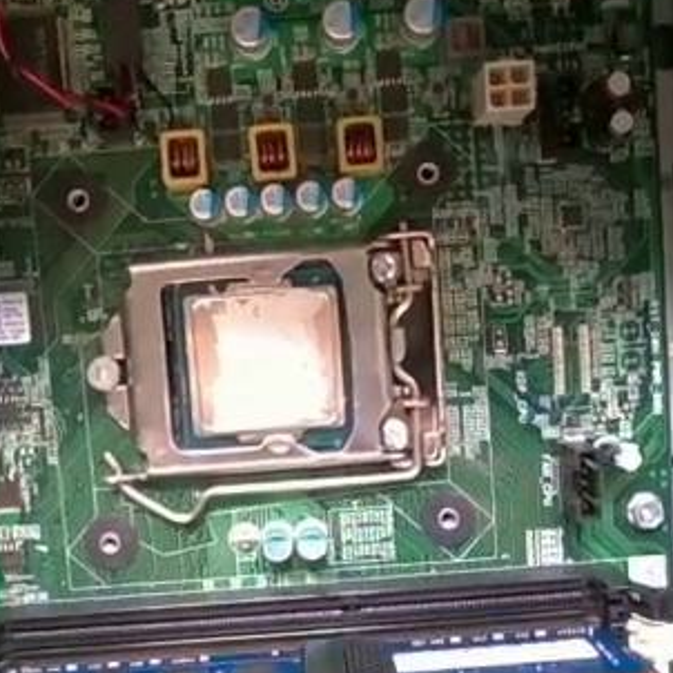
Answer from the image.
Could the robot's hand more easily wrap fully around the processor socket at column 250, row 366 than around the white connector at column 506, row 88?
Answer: no
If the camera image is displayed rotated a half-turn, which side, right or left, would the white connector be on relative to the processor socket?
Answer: left
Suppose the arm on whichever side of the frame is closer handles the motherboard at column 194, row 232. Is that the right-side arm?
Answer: no
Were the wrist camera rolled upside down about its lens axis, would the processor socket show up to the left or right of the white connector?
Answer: right
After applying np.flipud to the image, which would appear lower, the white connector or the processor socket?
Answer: the white connector
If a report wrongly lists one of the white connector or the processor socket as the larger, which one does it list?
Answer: the white connector
